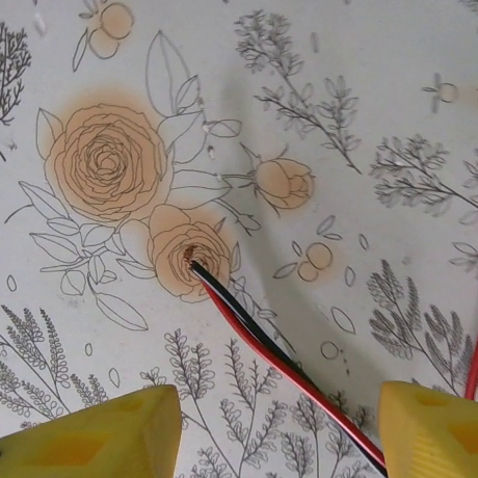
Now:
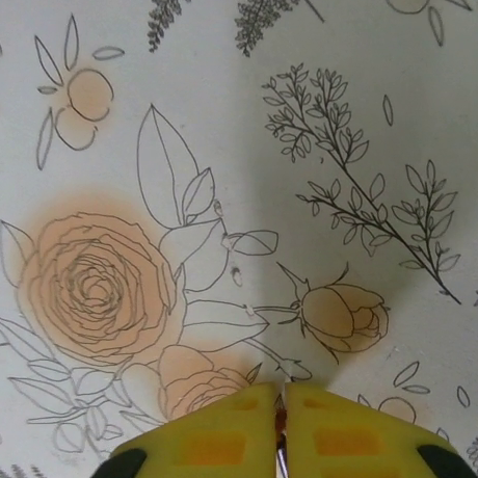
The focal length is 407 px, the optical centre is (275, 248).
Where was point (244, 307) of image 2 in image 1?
[215, 174]
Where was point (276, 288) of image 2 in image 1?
[238, 161]
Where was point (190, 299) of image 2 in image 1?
[177, 169]
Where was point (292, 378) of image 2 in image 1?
[246, 229]
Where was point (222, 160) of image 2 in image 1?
[206, 70]
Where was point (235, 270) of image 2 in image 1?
[210, 148]
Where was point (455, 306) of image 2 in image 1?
[357, 175]
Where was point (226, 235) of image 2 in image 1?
[205, 122]
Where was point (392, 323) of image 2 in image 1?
[316, 187]
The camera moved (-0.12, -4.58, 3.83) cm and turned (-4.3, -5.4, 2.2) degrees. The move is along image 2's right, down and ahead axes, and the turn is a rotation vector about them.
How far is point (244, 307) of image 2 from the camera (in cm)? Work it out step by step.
Match in image 1: (215, 174)
Lens distortion: small
Corrected for the turn = (215, 174) rotated by (4.3, 5.4, -2.2) degrees = (250, 144)
Shift in y = 144 - 307 = -163 px
Pixels from centre = 144 - 248 = -104 px
Depth = (focal length * move down - pixels from centre * move ahead) / shift = (407 * (-4.58) - (-104) * 3.83) / (-163) = (-1864.06 - (-398.32)) / (-163) = -1465.74 / (-163) = 9.0 cm
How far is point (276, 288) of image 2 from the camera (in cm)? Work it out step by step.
Match in image 1: (238, 161)
Lens distortion: small
Corrected for the turn = (238, 161) rotated by (4.3, 5.4, -2.2) degrees = (272, 130)
Shift in y = 130 - 288 = -158 px
Pixels from centre = 130 - 248 = -118 px
Depth = (focal length * move down - pixels from centre * move ahead) / shift = (407 * (-4.58) - (-118) * 3.83) / (-158) = (-1864.06 - (-451.94)) / (-158) = -1412.12 / (-158) = 8.9 cm
